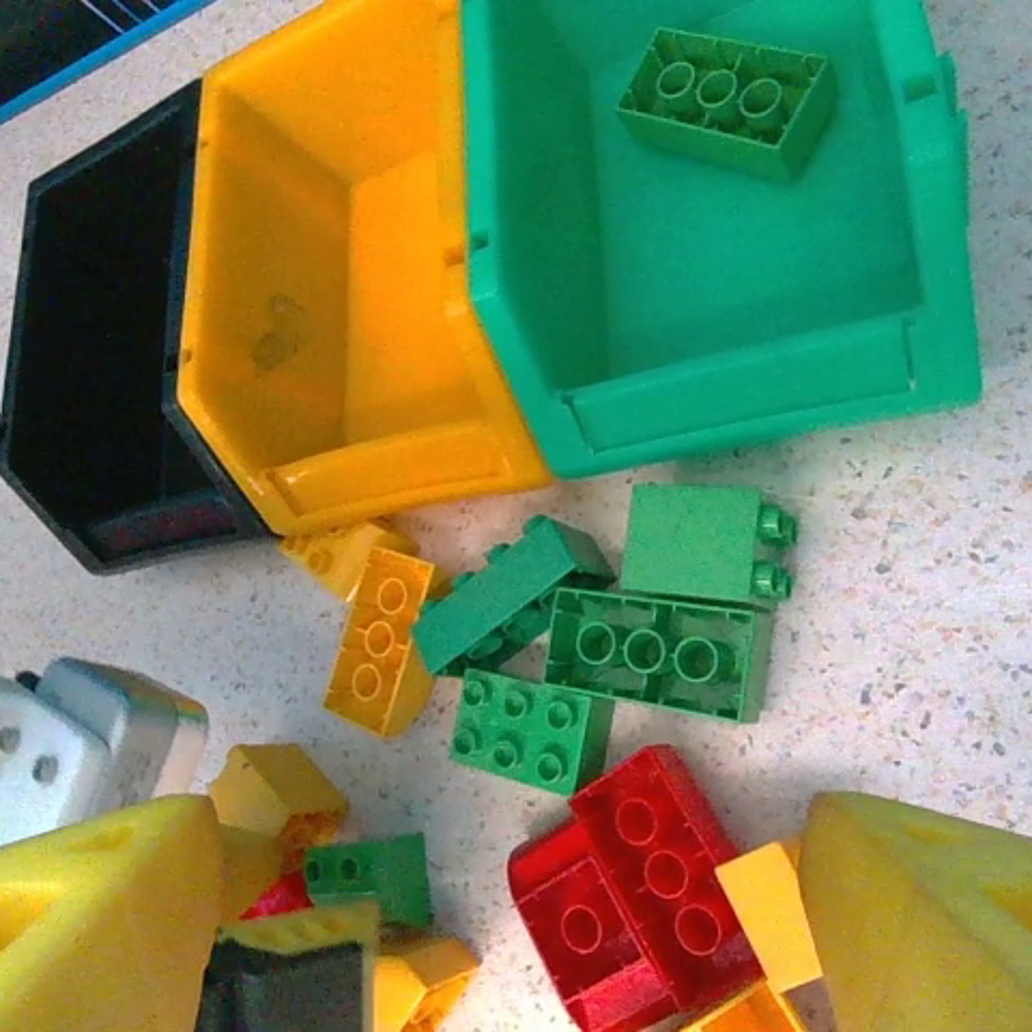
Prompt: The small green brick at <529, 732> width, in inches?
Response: 1.2 in

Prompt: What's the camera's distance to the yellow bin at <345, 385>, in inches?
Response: 14.1 in

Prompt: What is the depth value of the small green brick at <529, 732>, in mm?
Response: 268 mm

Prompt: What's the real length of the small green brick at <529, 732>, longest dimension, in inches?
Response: 2.0 in

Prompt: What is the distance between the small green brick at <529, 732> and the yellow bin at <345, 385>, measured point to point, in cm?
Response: 17.2 cm

